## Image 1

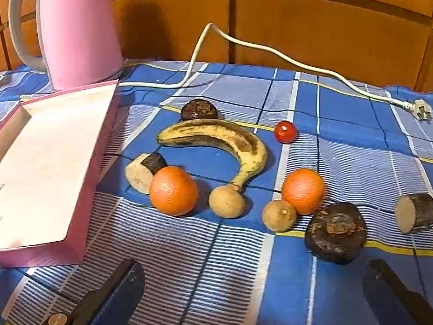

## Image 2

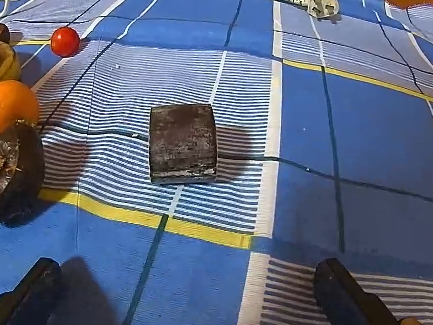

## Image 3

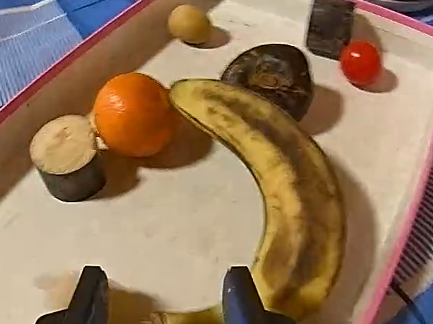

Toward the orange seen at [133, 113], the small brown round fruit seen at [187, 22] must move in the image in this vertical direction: down.
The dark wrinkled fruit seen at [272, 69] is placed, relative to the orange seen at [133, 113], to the right in this shot.
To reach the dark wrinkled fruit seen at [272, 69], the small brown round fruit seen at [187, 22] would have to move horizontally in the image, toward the right.
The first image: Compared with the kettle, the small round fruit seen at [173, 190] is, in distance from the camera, closer.
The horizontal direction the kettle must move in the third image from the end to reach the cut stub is right.
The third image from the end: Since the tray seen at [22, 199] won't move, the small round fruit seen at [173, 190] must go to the left in the image to meet it.
